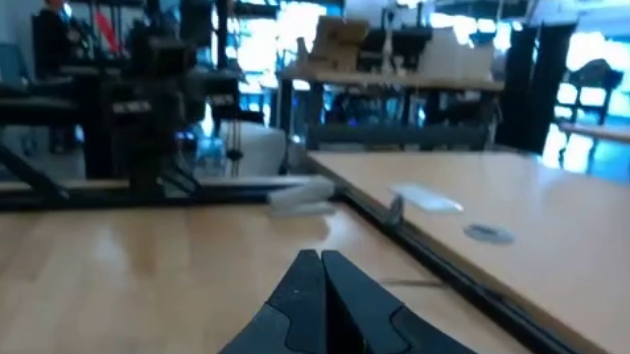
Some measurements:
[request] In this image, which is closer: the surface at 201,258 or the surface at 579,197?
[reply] The surface at 201,258.
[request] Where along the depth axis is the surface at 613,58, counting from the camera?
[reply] 5.458 m.
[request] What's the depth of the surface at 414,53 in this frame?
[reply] 2.682 m.
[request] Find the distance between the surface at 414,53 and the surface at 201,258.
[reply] 2.410 m.
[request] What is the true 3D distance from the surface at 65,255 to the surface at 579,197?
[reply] 1.032 m.
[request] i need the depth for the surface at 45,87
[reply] 1.053 m.
